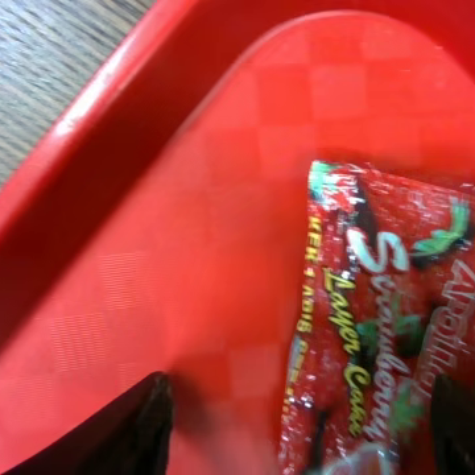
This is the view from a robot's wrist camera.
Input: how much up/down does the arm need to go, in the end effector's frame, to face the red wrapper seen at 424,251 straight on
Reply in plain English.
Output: Target offset 0.026 m up.
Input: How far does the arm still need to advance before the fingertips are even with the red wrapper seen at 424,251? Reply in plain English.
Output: Still 0.019 m.
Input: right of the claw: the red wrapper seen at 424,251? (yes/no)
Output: yes
